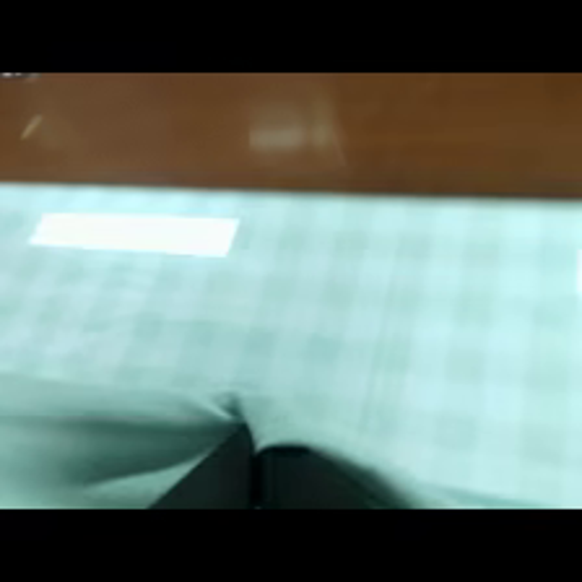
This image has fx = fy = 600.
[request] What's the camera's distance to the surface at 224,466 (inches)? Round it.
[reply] ~6 inches.
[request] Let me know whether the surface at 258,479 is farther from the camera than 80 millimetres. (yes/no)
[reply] Yes.
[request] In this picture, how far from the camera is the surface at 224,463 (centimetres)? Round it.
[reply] ~16 centimetres.
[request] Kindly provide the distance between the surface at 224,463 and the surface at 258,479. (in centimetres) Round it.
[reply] ~3 centimetres.
